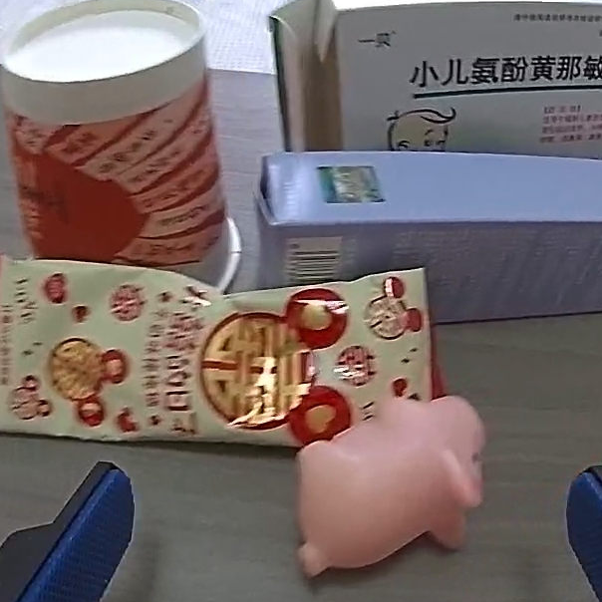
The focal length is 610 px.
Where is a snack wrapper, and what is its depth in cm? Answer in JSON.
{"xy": [93, 352], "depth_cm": 14.7}
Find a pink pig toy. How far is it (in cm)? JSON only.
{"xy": [398, 477], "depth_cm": 12.5}
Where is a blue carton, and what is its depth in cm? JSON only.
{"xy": [508, 235], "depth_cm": 16.4}
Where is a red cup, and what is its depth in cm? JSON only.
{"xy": [104, 82], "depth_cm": 11.9}
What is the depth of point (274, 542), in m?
0.139
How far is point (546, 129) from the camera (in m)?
0.190
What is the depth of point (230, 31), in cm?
50.8
